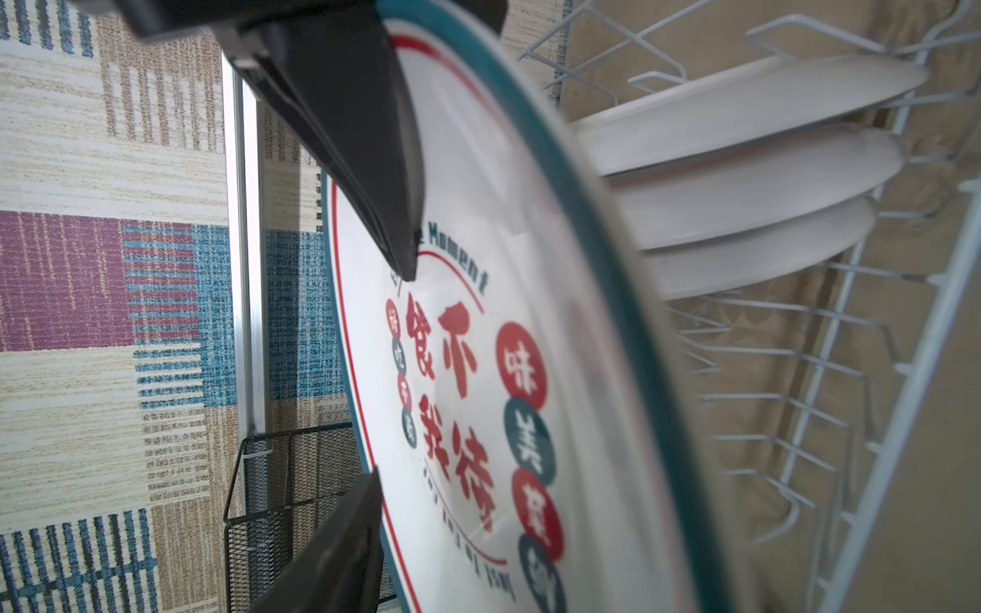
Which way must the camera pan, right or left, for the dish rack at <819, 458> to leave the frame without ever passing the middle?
left
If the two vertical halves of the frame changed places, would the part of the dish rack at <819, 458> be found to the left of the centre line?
yes
